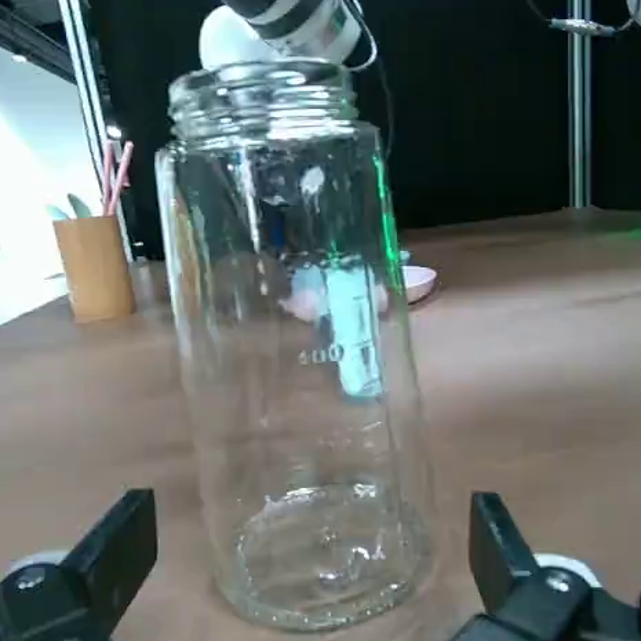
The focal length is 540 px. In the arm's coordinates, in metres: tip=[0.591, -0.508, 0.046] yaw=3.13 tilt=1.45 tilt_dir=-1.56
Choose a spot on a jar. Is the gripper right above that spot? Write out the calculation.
Jar: at (294, 346)
Where the gripper would land: (338, 630)
Gap right in the image: about 0.000 m
Gap up in the image: about 0.008 m
Image right, in the arm's axes = (cos(yaw), sin(yaw)) = (cos(3.13), sin(3.13)) = (-1.000, 0.012)
Image up, in the arm's axes = (-sin(yaw), cos(yaw)) = (-0.012, -1.000)
Move = gap right * image right + gap up * image up = 0.000 * (-1.000, 0.012) + 0.008 * (-0.012, -1.000) = (0.000, -0.008) m
New position = tip + move = (0.591, -0.508) + (0.000, -0.008) = (0.591, -0.516) m
Distance to move = sqrt(0.000^2 + (-0.008)^2) = 0.008 m
Lined up (within 0.02 m)? 0.008 < 0.02, so yes
